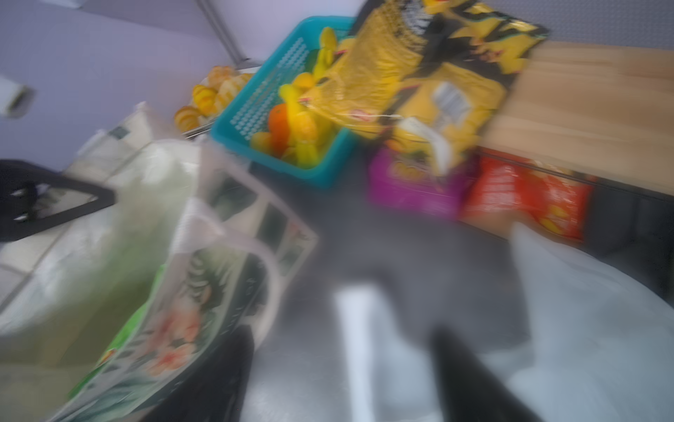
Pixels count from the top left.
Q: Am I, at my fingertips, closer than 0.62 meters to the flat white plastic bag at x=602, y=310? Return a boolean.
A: True
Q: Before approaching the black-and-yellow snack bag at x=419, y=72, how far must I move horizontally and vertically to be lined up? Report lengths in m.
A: Right 0.077 meters, up 0.090 meters
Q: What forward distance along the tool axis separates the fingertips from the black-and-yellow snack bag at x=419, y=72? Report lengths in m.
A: 0.187 meters
